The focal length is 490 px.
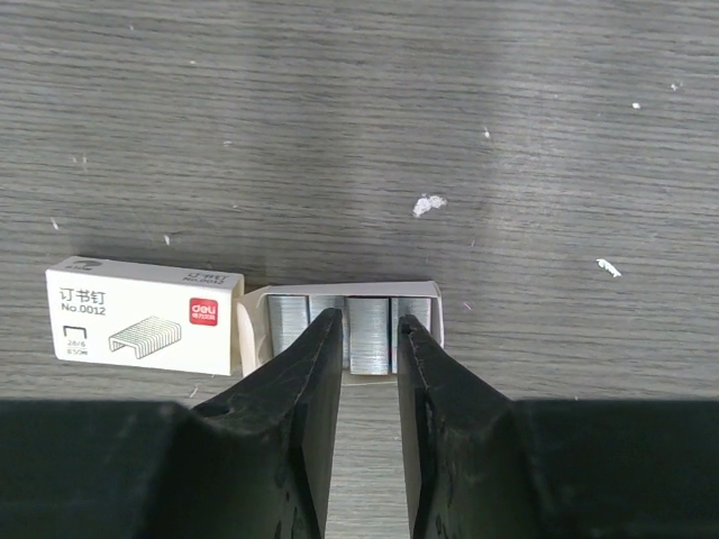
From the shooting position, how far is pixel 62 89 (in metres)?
0.141

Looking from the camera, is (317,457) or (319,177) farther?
(319,177)

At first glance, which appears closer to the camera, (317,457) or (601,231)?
(317,457)

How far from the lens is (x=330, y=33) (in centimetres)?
13.5

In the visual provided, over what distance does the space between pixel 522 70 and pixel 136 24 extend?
10.8 centimetres

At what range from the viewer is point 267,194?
0.491ft

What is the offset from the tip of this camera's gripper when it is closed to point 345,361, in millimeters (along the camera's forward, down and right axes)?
(6, 12, -7)

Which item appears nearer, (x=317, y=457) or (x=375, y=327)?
(x=317, y=457)

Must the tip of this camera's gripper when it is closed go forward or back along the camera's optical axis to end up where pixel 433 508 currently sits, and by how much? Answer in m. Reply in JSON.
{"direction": "back", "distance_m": 0.085}

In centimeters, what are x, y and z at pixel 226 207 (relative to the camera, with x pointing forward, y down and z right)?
(15.1, -1.9, -4.1)

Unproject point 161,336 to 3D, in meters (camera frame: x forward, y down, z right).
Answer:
(0.148, 0.020, -0.059)

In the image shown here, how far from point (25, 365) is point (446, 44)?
0.173 metres

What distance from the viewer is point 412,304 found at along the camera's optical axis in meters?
0.150

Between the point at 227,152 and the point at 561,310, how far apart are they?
119mm

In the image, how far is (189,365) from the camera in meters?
0.151

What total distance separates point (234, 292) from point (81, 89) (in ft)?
0.237

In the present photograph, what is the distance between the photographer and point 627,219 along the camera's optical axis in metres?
0.150

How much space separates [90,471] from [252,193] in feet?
0.408

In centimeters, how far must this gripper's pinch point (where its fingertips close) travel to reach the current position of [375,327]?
0.3

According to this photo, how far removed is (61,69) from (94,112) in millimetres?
14

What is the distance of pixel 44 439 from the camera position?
0.109ft

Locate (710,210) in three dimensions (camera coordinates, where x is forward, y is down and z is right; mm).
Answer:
(149, -19, 112)

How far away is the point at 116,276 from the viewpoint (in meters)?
0.145

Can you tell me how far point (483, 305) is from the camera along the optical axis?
0.161 m

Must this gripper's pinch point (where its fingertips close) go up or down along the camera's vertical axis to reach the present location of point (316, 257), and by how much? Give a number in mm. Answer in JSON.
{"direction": "up", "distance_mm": 21}
